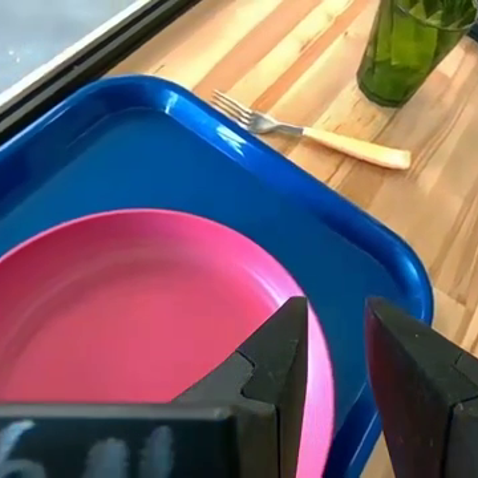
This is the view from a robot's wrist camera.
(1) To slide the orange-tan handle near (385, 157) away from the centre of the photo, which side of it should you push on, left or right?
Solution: left
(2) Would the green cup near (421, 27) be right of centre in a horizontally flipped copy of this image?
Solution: no
